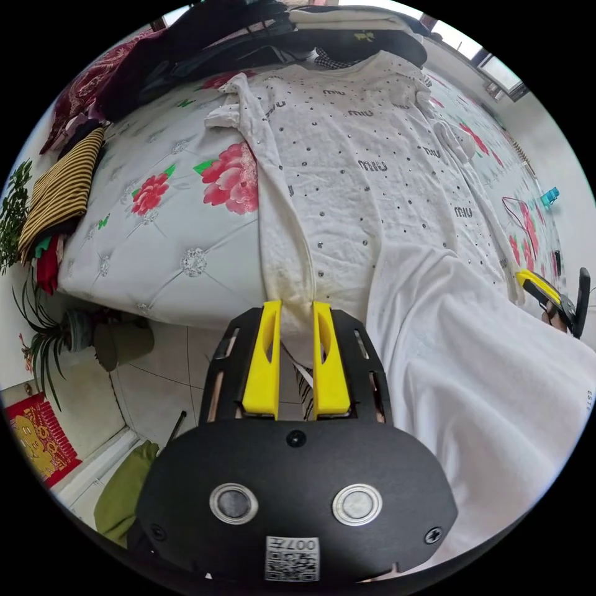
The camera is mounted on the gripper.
Measured from the camera, the farther of the surface at <173, 418> and the surface at <194, 201> is the surface at <173, 418>.
Seen from the camera, the surface at <404, 175> lies at a depth of 18 cm.
The surface at <427, 210> lies at a distance from the surface at <261, 165> of about 23 cm.
The camera is separated from the surface at <261, 165> by 18 cm.
From where the picture was taken, the surface at <234, 308> is about 18 cm away.
